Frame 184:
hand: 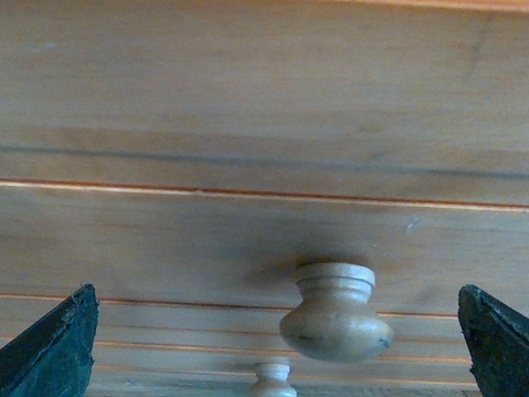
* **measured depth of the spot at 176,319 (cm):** 15.4
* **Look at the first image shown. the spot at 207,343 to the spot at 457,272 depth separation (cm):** 8.0
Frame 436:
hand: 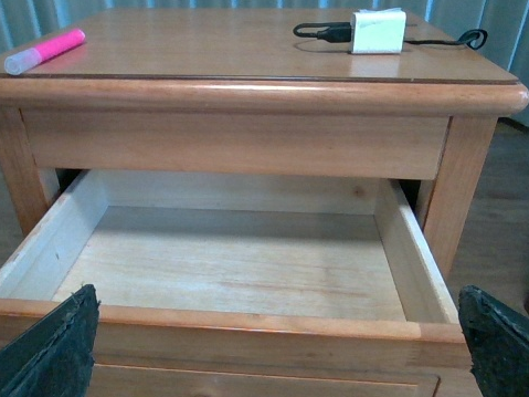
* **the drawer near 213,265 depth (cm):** 44.9
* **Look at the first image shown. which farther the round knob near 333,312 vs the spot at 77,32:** round knob near 333,312
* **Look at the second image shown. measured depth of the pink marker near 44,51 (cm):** 40.4
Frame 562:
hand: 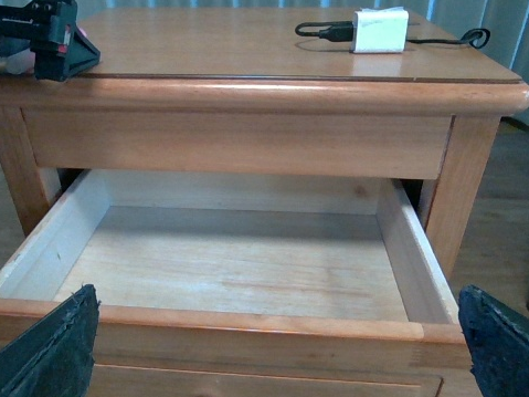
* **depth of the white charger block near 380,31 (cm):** 41.7
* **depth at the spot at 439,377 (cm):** 26.2
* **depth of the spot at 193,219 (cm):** 51.9
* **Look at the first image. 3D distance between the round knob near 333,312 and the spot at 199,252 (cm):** 3.2
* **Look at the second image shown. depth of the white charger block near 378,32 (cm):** 41.9
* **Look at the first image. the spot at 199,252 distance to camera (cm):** 9.9
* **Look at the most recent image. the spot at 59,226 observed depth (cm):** 41.2
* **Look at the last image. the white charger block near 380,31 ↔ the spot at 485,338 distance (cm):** 37.9
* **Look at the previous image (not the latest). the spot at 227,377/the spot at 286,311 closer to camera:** spot at 227,377
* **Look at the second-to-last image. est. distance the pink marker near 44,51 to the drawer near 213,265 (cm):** 26.5
